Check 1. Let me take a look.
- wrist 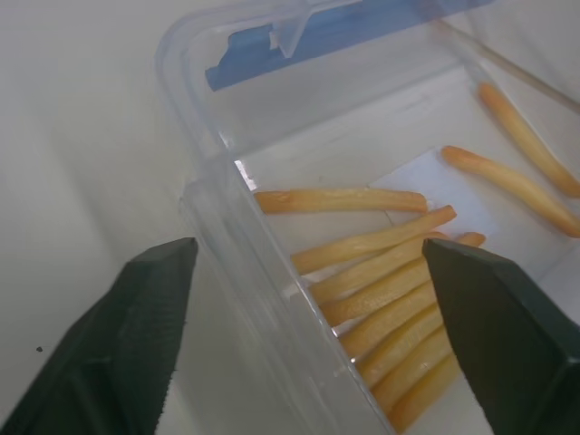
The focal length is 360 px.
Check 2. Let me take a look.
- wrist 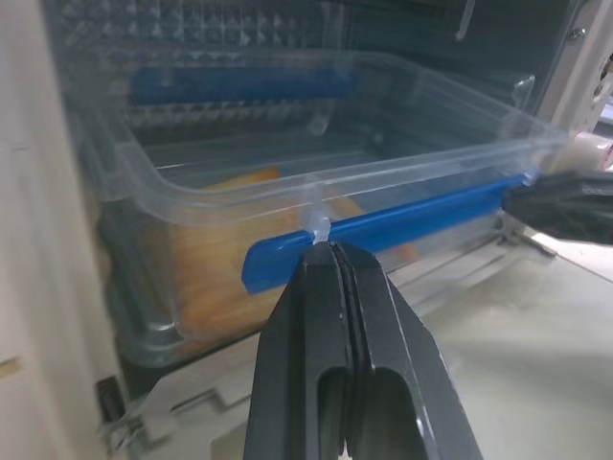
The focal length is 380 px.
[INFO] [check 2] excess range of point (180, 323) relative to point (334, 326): 3.4in.
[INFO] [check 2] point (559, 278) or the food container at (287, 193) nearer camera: The food container at (287, 193).
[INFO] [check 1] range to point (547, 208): 7.2in.
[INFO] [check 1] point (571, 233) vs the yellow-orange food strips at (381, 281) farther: Point (571, 233).
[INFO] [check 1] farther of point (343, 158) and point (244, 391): Point (343, 158).
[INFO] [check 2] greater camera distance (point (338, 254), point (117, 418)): Point (117, 418).
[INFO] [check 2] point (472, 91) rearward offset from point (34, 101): 7.3in.
